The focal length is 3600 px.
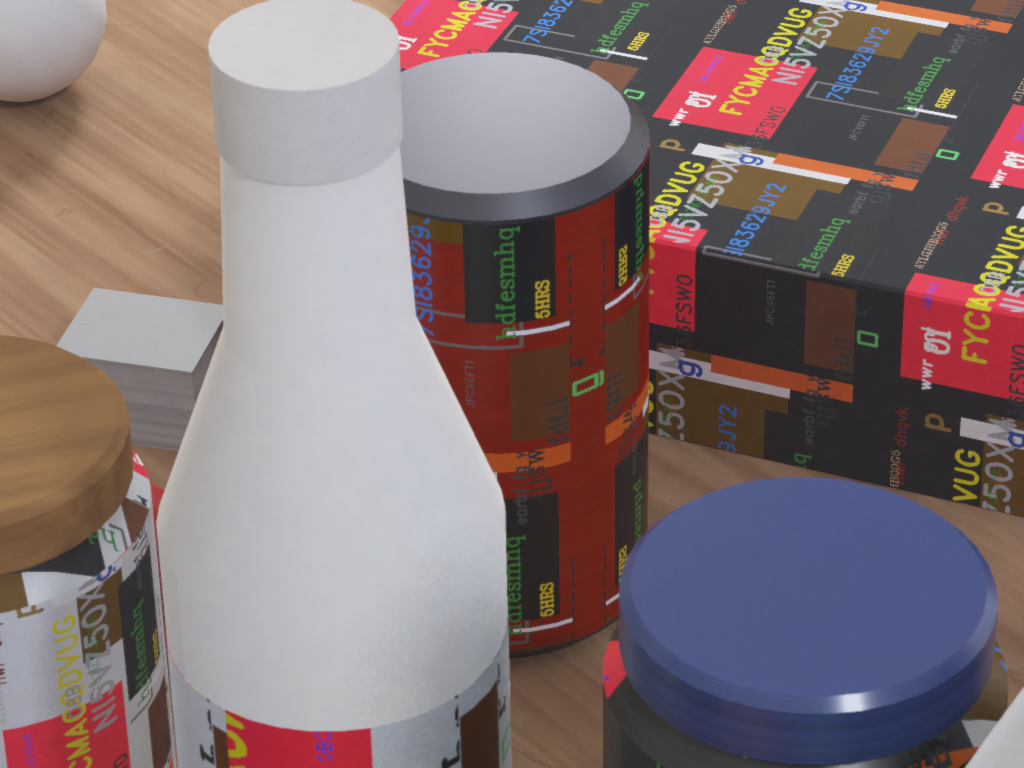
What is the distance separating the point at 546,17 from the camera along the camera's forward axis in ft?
3.05

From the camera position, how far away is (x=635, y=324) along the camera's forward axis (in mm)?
771

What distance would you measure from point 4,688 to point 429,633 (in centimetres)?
12.8

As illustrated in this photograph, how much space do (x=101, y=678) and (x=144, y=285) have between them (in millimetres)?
237

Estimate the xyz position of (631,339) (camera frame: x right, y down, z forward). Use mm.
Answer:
(26, -10, 771)

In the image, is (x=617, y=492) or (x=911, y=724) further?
(x=617, y=492)

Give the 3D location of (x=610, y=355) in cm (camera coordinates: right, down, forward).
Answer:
(2.1, -0.6, 76.5)

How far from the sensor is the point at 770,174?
86.4 cm

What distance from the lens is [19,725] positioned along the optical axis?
2.310ft

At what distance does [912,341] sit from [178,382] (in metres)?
0.17

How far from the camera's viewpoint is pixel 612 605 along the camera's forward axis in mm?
805

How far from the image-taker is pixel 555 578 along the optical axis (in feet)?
2.59

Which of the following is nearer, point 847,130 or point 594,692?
point 594,692

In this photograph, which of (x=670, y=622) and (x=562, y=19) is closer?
(x=670, y=622)

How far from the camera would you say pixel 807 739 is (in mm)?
593

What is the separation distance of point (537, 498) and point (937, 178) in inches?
5.84

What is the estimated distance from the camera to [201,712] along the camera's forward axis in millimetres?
619
